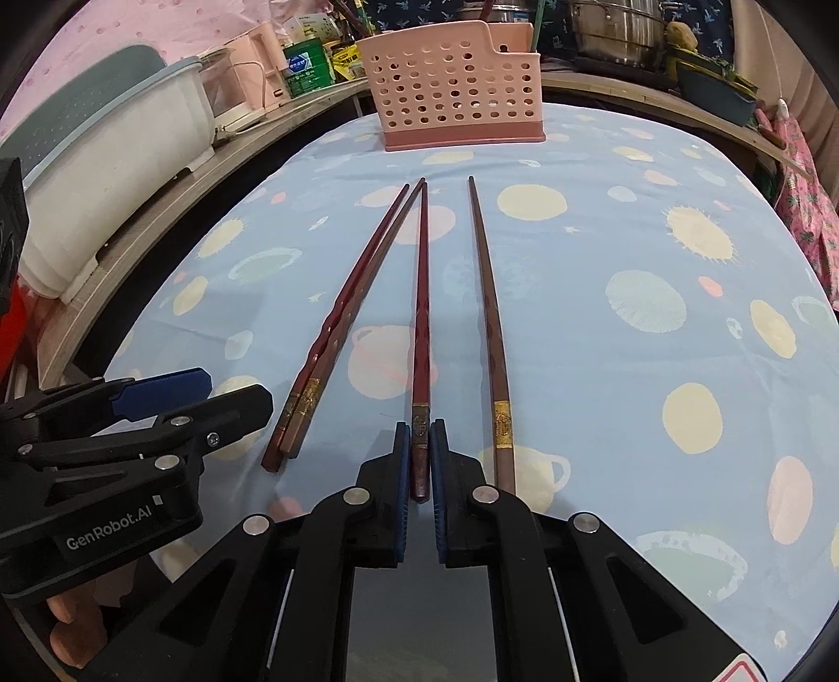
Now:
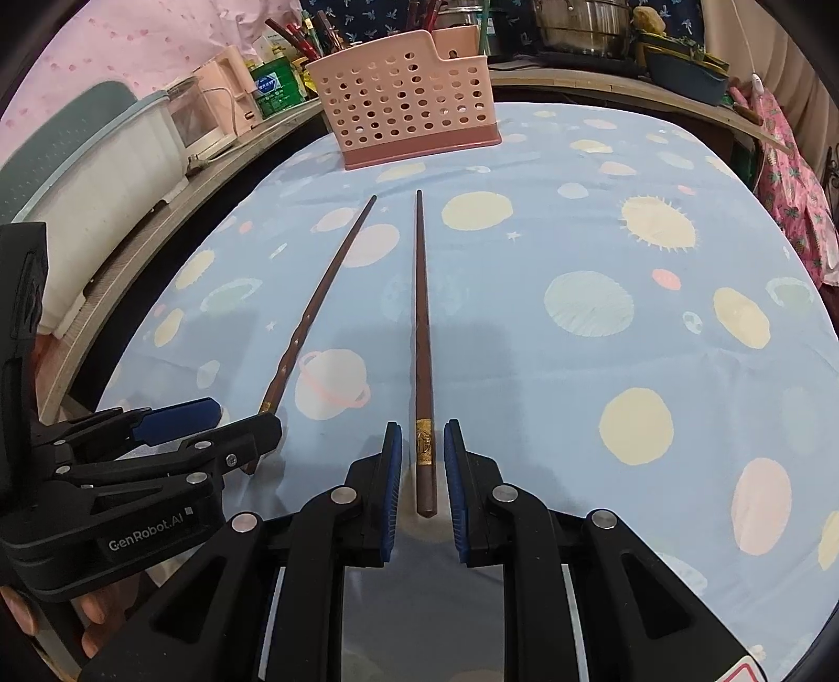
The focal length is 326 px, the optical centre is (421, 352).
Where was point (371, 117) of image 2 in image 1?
[419, 100]
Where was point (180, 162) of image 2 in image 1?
[208, 131]
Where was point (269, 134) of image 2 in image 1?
[302, 111]
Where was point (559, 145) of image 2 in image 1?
[602, 149]
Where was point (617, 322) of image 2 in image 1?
[672, 321]
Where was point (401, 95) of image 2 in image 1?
[453, 82]
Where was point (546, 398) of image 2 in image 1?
[615, 387]
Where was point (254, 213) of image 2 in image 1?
[287, 186]
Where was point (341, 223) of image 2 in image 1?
[387, 201]
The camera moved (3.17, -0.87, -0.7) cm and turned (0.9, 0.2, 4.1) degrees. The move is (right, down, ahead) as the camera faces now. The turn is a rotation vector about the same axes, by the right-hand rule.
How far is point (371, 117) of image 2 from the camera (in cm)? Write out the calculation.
Same point in image 1: (419, 100)
Lens distortion: too large to triangulate
Estimated depth ≈ 28.0 cm
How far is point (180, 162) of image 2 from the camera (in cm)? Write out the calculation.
Same point in image 1: (208, 131)
Lens distortion: too large to triangulate
Estimated depth ≈ 34.1 cm
